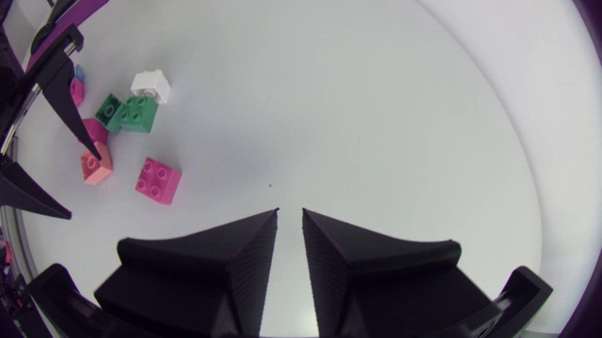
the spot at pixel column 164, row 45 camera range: 20.7 cm
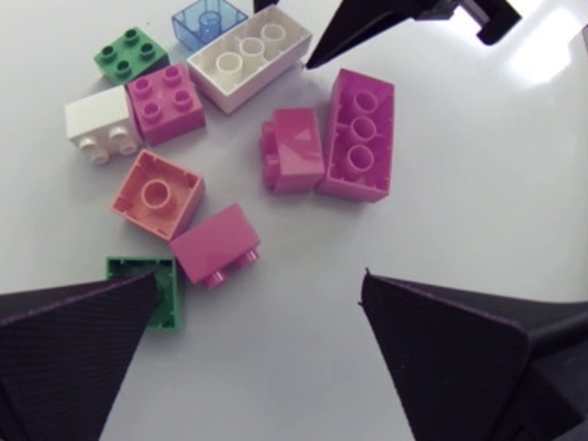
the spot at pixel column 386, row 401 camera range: 15.8 cm
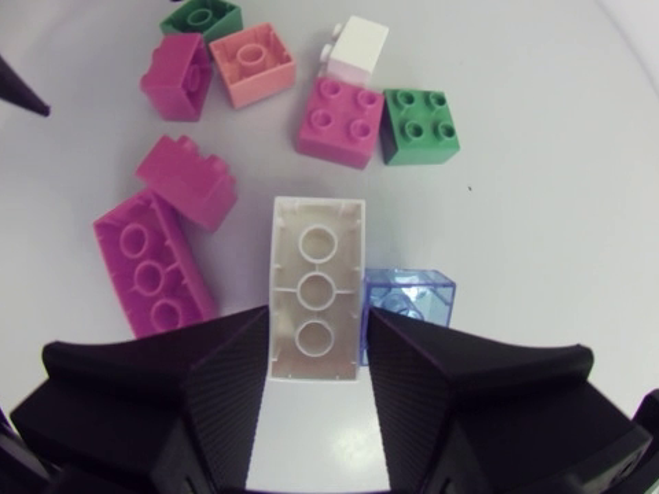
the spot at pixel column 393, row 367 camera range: 7.2 cm
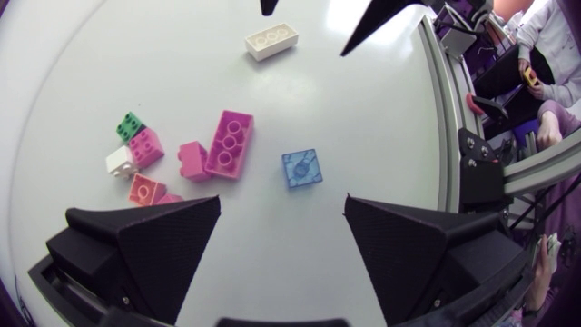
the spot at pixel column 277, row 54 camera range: 25.3 cm
